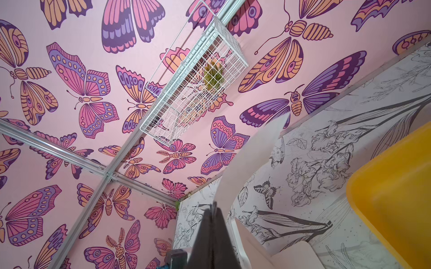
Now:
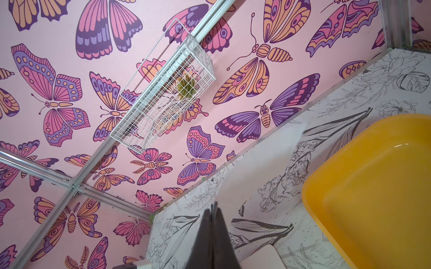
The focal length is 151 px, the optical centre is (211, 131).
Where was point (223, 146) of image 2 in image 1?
[248, 137]
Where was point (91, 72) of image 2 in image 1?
[117, 66]
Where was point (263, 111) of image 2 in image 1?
[294, 98]
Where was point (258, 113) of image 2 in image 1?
[288, 101]
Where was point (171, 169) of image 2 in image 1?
[195, 159]
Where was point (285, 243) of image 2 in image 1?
[322, 241]
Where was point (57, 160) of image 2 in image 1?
[92, 150]
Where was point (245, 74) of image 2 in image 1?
[275, 58]
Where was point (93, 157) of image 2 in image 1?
[123, 148]
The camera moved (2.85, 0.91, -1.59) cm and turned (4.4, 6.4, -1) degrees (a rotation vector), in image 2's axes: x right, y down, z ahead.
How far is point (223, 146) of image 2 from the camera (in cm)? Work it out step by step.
In image 1: (248, 137)
Lens distortion: small
With the camera's turn undone = (248, 137) rotated by (-4.4, -6.4, 1) degrees = (230, 149)
Parallax in x = 230 − 223 = 7 px, too small to triangulate
Estimated depth ≈ 63.2 cm
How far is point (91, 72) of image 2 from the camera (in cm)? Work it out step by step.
In image 1: (117, 66)
Lens distortion: small
With the camera's turn undone = (117, 66) rotated by (-4.4, -6.4, 1) degrees = (96, 73)
Parallax in x = 96 − 91 = 5 px, too small to triangulate
Estimated depth ≈ 45.6 cm
